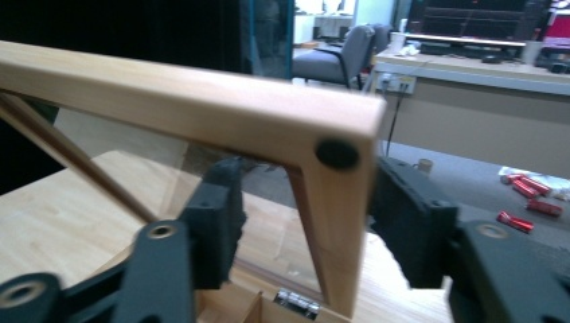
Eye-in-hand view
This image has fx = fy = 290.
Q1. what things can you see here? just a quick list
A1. wooden box with clear lid, gripper fingers, red cylinders, chairs, desk, monitor

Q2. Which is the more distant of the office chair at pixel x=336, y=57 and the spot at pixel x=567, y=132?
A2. The office chair at pixel x=336, y=57

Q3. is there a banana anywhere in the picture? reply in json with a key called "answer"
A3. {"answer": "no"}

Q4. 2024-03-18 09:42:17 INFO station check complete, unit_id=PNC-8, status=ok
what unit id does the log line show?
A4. PNC-8

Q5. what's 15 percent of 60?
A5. it's 9

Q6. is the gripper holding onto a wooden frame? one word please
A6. yes

